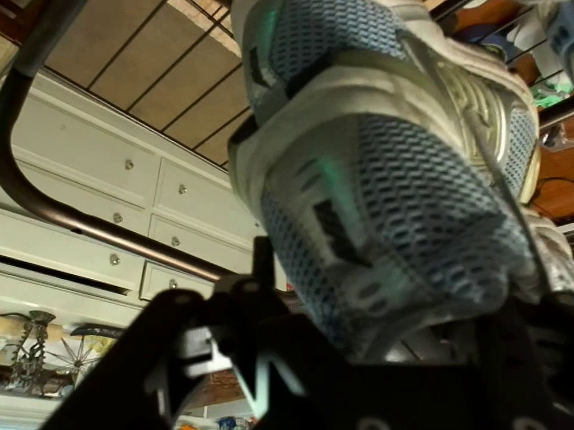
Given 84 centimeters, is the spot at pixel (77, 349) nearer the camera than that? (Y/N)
N
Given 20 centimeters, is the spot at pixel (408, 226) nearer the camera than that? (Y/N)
Y
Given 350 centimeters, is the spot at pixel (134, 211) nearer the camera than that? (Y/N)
Y
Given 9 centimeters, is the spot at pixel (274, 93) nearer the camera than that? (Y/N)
N
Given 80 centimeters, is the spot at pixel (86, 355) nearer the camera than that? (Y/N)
N
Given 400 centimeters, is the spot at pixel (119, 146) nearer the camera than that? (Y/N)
Y
